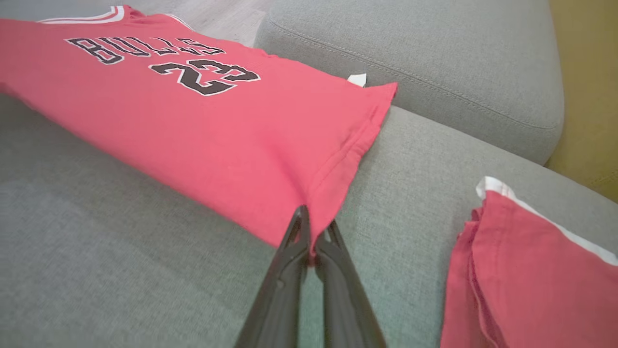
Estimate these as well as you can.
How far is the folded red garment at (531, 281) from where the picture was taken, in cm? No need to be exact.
14 cm

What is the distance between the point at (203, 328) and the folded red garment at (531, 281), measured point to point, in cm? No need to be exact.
21 cm

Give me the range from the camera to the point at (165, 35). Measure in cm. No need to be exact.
27 cm

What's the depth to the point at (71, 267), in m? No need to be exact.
0.15 m

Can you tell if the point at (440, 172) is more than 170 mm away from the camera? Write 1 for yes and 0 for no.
1

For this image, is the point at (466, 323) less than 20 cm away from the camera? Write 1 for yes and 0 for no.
1

